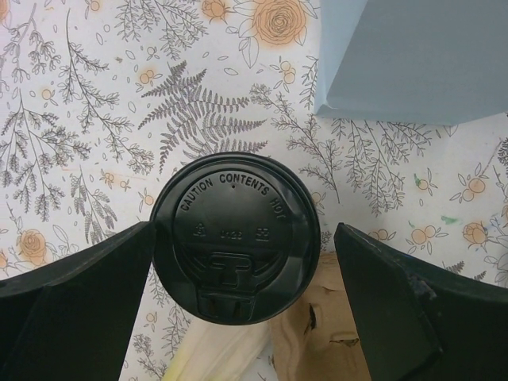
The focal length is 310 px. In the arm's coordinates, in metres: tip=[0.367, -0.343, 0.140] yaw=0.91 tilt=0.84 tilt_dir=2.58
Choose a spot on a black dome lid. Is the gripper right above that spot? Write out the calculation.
Black dome lid: at (235, 217)
Where the gripper would land: (244, 230)
Offset right in the image ≈ -0.004 m
Offset up in the image ≈ 0.006 m
Image right, in the arm's axes = (cos(yaw), sin(yaw)) = (cos(0.91), sin(0.91)) = (0.614, 0.790)
Image up, in the arm's axes = (-sin(yaw), cos(yaw)) = (-0.790, 0.614)
Move = offset right × image right + offset up × image up = -0.004 × (0.614, 0.790) + 0.006 × (-0.790, 0.614) = (-0.007, 0.001) m
Target = tip + move = (0.367, -0.343) + (-0.007, 0.001) = (0.360, -0.342) m
Length of the move = √((-0.007)² + 0.001²) = 0.007 m
Lined up (within 0.02 m)? 0.007 < 0.02, so yes
